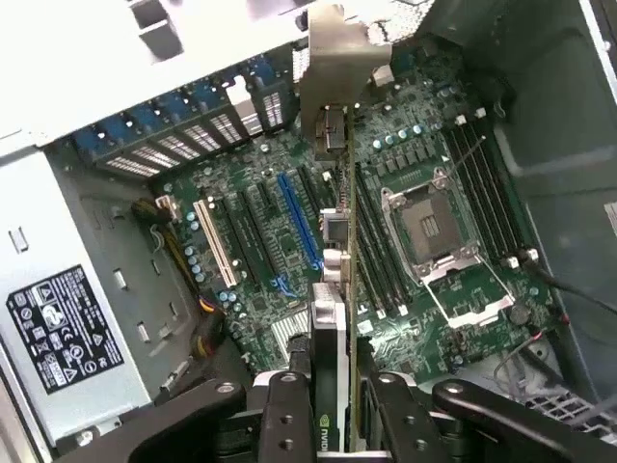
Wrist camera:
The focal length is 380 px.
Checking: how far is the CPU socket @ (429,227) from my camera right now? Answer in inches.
Roughly 14.6 inches.

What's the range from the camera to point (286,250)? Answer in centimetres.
Roughly 37.0 centimetres.

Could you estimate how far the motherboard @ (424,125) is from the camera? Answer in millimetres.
Roughly 368 millimetres.

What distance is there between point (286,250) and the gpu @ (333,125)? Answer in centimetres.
Roughly 24.5 centimetres.

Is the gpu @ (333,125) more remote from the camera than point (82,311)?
Nope.

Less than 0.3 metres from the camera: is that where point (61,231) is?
Yep.

